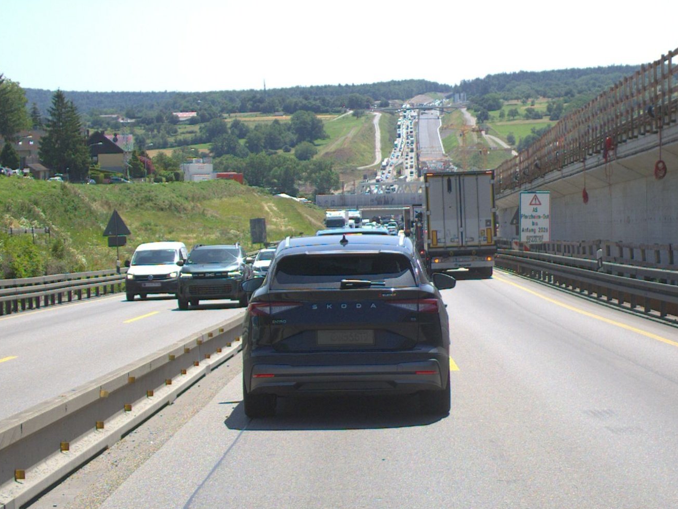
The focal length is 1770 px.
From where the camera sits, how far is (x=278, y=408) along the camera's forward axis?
48.1 ft

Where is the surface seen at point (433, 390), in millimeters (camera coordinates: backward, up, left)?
(-14505, -1105, -778)

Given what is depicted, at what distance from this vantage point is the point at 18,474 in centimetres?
1029

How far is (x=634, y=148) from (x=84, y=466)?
48115 millimetres

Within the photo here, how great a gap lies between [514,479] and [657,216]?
5024 cm

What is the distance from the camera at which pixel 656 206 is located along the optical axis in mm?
61052

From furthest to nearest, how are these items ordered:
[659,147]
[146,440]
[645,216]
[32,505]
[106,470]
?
[645,216]
[659,147]
[146,440]
[106,470]
[32,505]

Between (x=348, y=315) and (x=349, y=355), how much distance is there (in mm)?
322

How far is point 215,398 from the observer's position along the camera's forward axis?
710 inches

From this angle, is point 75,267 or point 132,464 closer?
point 132,464

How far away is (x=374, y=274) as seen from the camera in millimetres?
14668

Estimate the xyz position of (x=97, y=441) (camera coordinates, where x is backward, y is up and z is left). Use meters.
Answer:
(-12.82, -1.34, 1.74)

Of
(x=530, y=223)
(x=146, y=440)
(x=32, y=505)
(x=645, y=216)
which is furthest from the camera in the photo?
(x=530, y=223)

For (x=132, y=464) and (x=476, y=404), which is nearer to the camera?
(x=132, y=464)

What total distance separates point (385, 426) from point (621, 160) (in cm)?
4885

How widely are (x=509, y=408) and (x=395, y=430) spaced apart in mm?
2019

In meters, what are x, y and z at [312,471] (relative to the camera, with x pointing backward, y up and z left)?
(-12.13, -1.47, 0.18)

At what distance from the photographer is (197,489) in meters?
11.2

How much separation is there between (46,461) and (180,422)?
4666 mm

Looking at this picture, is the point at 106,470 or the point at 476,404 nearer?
the point at 106,470

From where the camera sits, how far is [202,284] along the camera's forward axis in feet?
153

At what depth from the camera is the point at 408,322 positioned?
1449cm

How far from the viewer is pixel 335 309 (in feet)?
47.5
